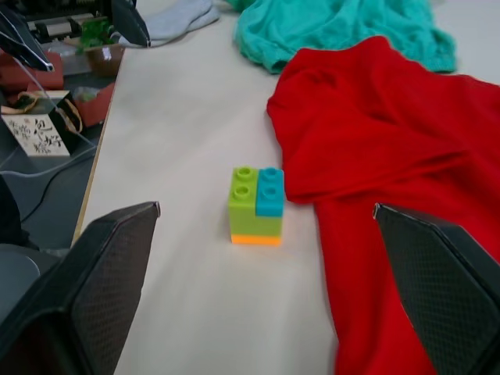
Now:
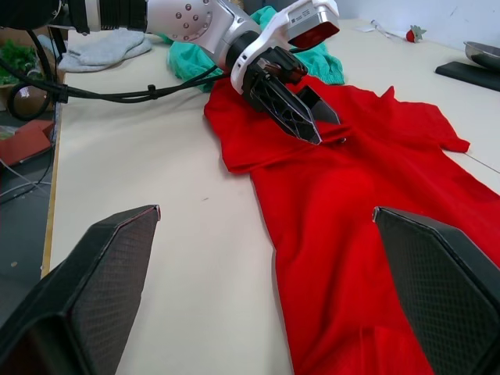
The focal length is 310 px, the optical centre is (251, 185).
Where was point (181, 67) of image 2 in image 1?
[247, 43]
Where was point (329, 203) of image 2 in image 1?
hidden
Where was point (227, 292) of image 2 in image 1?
out of view
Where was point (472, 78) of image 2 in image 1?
out of view
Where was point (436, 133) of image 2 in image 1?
out of view
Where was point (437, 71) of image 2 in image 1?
out of view
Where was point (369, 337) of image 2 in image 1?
out of view
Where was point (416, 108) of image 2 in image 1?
out of view
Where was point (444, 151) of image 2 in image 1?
out of view
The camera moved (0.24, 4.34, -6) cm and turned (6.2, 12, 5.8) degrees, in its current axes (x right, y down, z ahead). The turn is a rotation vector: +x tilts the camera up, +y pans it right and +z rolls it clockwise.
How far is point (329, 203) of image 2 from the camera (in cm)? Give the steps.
Same point in image 1: hidden, so can't triangulate
Estimated depth ≈ 23.3 cm
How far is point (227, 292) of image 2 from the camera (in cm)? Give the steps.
Same point in image 1: out of view, so can't triangulate
Estimated depth ≈ 18.0 cm
